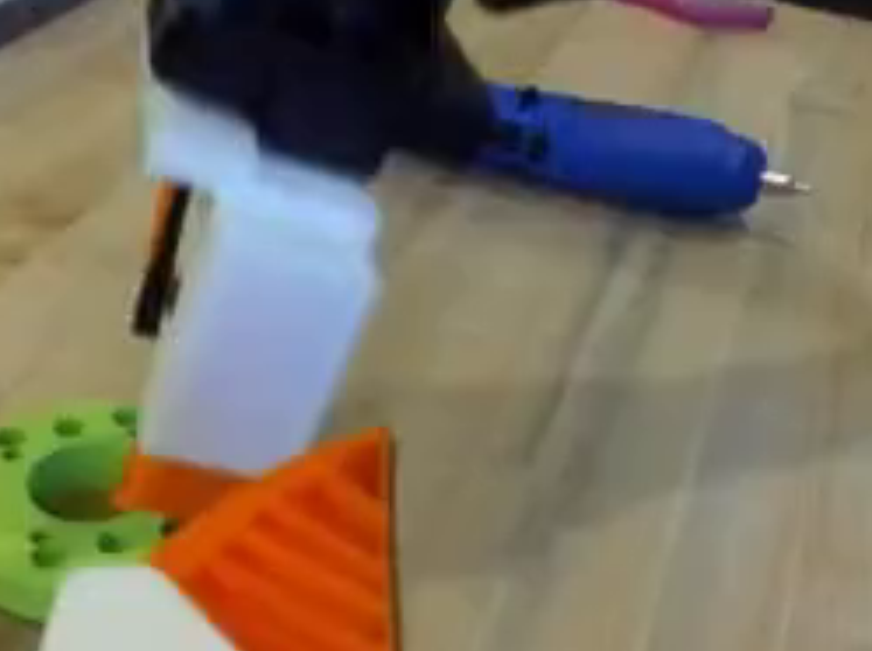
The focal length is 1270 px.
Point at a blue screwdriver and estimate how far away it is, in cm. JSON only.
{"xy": [656, 162], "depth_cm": 59.0}
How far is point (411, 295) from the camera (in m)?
0.538
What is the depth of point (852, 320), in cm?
56.2
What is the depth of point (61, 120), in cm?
63.0
